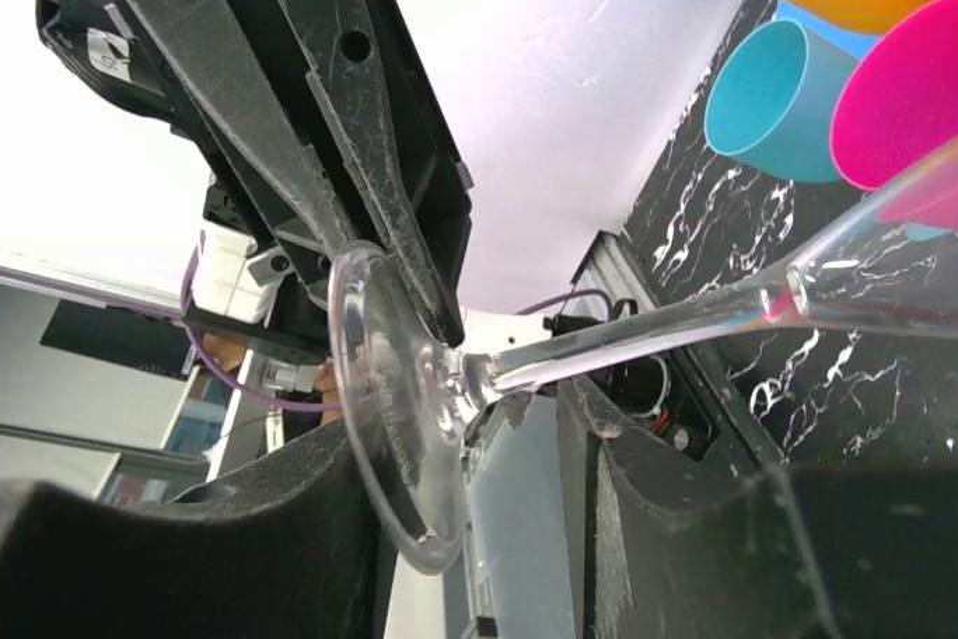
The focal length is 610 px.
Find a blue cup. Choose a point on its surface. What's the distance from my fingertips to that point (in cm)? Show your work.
Where the fingertips would meet: pixel (484, 381), depth ≈ 14.9 cm
Blue cup: pixel (785, 72), depth ≈ 37.8 cm
Forward = object depth − fingertip depth = 37.8 − 14.9 = 22.9 cm
Right of the fingertips ≈ 17.6 cm
Down from the fingertips ≈ -16.6 cm
Straight-line distance = √(forward² + right² + down²) = √(22.9² + 17.6² + (-16.6)²) = 33.3 cm
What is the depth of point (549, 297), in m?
0.91
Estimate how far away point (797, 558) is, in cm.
3.3
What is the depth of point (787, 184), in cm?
54.6
